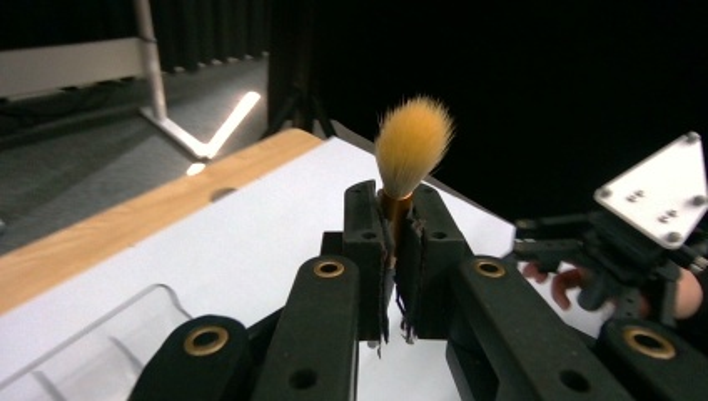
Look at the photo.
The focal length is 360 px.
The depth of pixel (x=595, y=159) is 95 cm.
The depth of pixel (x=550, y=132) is 100 cm.
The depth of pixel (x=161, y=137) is 166 cm.
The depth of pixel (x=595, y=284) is 28 cm.
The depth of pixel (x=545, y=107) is 98 cm.
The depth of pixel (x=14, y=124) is 155 cm.
